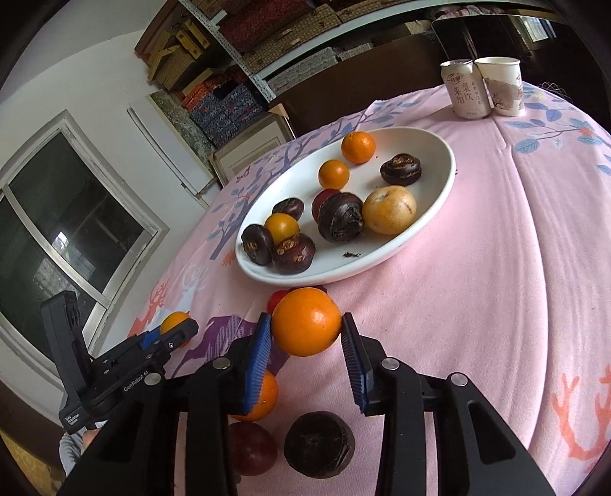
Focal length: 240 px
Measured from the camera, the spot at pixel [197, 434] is 4.3 cm away.
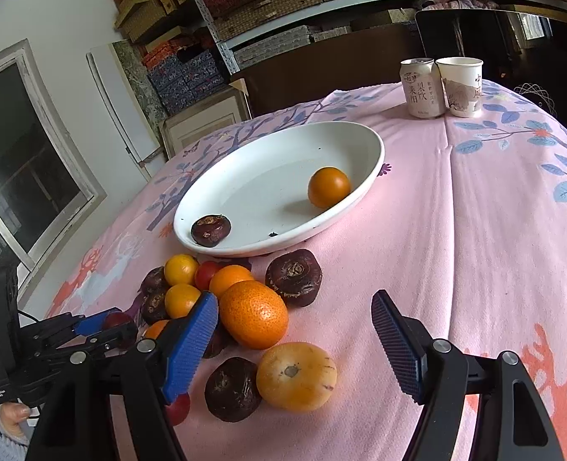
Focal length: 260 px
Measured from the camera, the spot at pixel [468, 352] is 10.3 cm away.
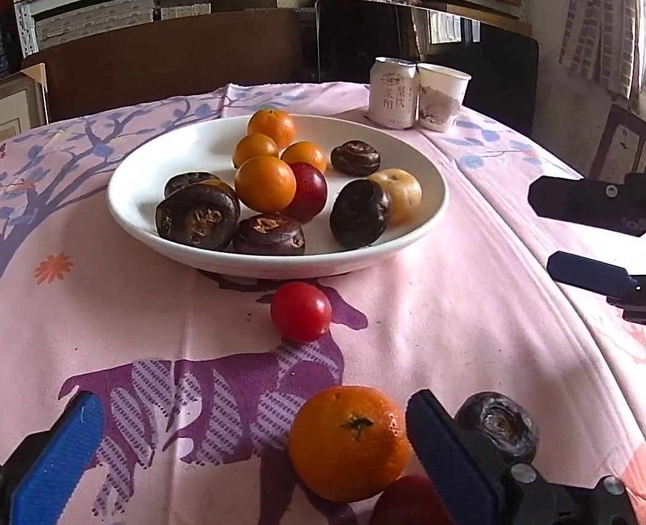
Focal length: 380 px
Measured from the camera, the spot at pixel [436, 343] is 19.3 cm away.
